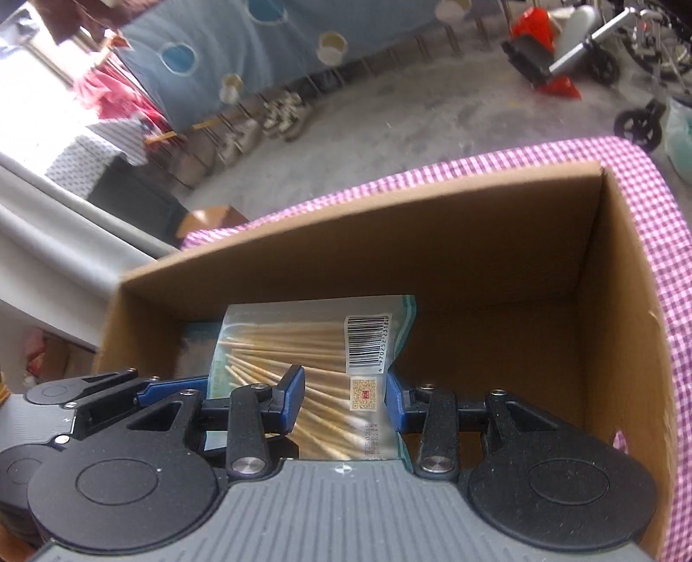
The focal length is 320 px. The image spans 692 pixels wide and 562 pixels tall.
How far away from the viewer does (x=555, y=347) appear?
15.9 cm

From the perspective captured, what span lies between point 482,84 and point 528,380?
3.953ft

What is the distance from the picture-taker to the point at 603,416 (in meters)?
0.10

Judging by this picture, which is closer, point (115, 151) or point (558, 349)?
point (558, 349)

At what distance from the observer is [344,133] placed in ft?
3.76

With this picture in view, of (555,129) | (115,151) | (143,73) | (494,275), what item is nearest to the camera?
(494,275)

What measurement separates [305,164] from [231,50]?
2.347 feet

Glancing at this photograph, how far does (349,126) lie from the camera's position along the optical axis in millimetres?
1153

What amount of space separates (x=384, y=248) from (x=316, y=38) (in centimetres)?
141.0

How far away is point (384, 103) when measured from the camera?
3.687 feet

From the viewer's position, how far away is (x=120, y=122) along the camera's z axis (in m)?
0.99

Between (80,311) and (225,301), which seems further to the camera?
(80,311)

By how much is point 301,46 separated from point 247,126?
0.52m

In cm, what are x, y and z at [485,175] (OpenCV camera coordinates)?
(5.2, -4.3, 10.4)

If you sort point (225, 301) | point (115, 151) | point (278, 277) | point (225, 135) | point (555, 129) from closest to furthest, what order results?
1. point (278, 277)
2. point (225, 301)
3. point (555, 129)
4. point (115, 151)
5. point (225, 135)

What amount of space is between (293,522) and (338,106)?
148.9 cm

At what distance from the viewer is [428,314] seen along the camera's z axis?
0.20 m

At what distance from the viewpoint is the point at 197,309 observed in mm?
256

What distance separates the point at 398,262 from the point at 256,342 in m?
0.09

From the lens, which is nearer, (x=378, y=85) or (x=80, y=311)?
(x=80, y=311)

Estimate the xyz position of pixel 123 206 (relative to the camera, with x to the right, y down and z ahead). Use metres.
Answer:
(-0.898, -0.358, 1.061)

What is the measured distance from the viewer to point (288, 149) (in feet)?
4.21

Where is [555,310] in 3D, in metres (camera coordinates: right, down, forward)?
(0.128, 0.010, 0.165)
